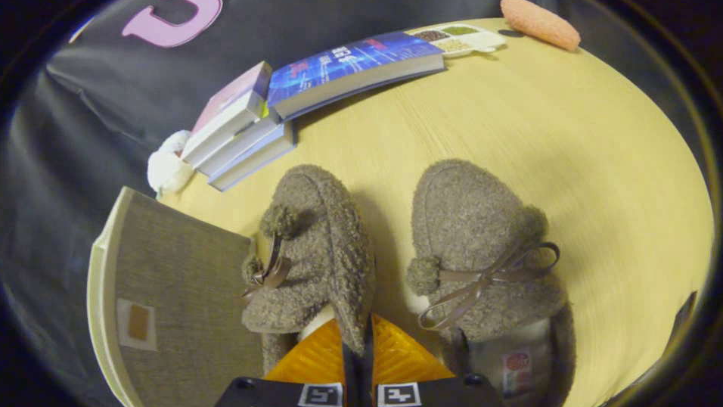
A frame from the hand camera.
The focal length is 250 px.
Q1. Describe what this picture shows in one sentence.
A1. A gripper with orange fingers reaches toward a pair of fuzzy brown shoes on a pale wooden table, with books and a grey fabric box nearby.

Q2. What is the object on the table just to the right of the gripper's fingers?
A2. It is a fuzzy brown slipper-like shoe with a bow and pom-poms.

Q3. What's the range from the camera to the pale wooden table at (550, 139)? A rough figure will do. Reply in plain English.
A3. The camera depth at the pale wooden table at (550, 139) is 195 millimetres.

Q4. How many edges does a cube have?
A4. Twelve edges

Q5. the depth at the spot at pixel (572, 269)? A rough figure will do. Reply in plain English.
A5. In this image, the depth of the spot at pixel (572, 269) is roughly 143 millimetres.

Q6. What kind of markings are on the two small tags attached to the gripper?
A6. Black and white square patterns

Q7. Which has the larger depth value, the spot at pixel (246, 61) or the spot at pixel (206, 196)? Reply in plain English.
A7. Between the spot at pixel (246, 61) and the spot at pixel (206, 196), the one lying at greater depth is the spot at pixel (246, 61).

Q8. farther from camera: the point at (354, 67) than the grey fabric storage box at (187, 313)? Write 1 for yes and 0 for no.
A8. 1

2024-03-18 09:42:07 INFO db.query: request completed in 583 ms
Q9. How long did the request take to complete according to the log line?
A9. The request took 583 ms to complete.

